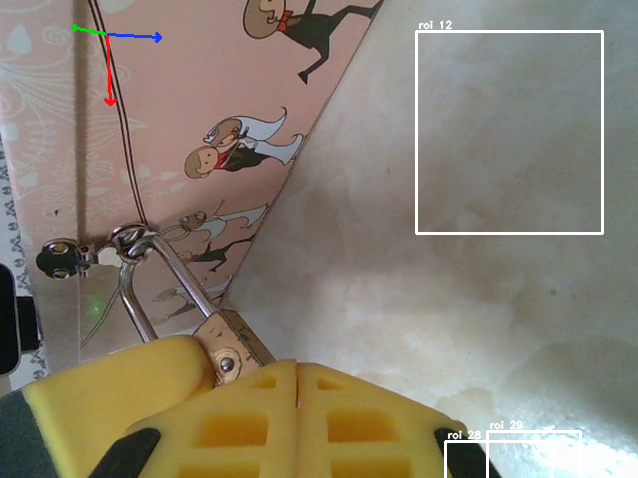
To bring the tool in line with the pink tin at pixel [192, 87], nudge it left.
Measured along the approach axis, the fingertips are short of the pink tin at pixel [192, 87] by 3.7 cm.
